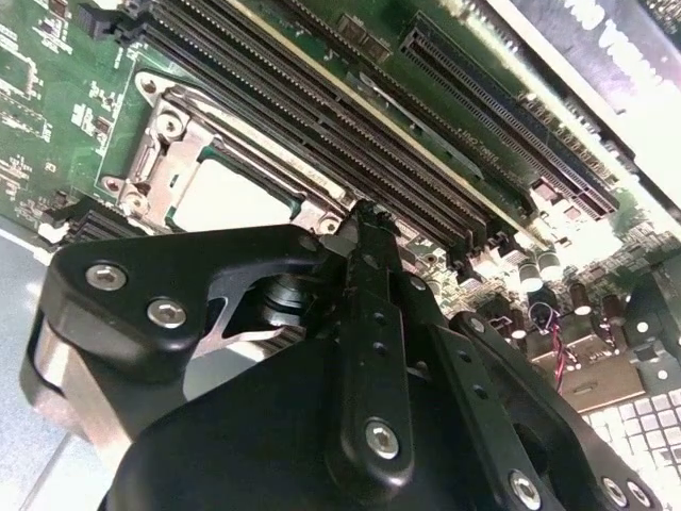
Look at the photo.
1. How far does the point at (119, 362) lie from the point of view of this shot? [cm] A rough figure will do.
It's 7 cm away.
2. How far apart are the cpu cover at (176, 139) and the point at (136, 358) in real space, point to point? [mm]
Looks like 107 mm.
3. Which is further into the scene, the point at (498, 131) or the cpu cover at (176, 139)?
The cpu cover at (176, 139) is the farther one.
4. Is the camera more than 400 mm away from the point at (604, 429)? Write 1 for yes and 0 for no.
0
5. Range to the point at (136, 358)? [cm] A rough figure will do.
Somewhere near 7 cm.
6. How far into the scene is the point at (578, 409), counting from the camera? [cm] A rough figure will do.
Depth: 18 cm.
